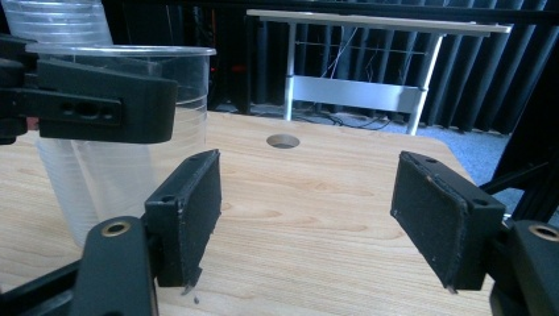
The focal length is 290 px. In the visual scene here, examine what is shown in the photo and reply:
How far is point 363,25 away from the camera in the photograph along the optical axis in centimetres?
119.2

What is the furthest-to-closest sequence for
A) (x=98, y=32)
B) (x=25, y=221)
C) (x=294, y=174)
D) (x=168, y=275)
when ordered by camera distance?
(x=294, y=174), (x=25, y=221), (x=98, y=32), (x=168, y=275)

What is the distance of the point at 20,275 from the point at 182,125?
0.176 metres

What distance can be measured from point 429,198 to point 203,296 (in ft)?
0.578

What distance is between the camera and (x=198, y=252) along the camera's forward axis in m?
0.082

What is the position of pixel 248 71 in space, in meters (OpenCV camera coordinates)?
(-0.173, -0.487, 1.626)

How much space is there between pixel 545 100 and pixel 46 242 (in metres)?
1.420

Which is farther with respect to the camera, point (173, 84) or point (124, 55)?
point (124, 55)

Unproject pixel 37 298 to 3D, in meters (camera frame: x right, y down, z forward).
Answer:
(-0.049, 0.028, 0.057)

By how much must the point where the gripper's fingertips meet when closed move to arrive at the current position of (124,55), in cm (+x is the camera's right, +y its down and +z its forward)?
(-8.8, -5.9, 3.4)

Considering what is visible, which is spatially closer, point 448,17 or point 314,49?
point 448,17

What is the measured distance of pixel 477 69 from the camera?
1860 millimetres

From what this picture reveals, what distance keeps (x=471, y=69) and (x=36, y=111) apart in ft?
7.516

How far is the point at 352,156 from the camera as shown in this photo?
1.310ft

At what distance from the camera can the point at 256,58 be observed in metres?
2.142

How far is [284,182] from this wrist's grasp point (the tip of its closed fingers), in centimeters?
22.3

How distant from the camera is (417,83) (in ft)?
6.312

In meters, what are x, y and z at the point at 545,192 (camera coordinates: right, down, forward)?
(1.007, 0.134, 1.078)

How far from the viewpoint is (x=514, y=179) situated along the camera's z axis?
1.116 meters

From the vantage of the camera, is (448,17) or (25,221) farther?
(448,17)

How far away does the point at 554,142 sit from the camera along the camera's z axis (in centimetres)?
105.4

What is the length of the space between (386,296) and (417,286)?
0.029 meters

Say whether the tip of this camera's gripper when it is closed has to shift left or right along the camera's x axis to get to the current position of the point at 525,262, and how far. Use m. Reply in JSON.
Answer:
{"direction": "right", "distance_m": 0.039}

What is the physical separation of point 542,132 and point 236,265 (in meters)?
1.338

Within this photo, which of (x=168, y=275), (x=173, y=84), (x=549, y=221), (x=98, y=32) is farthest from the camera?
(x=549, y=221)

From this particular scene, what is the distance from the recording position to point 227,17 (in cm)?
187.5

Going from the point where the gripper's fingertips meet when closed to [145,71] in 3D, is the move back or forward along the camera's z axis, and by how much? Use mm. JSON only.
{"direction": "forward", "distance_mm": 41}
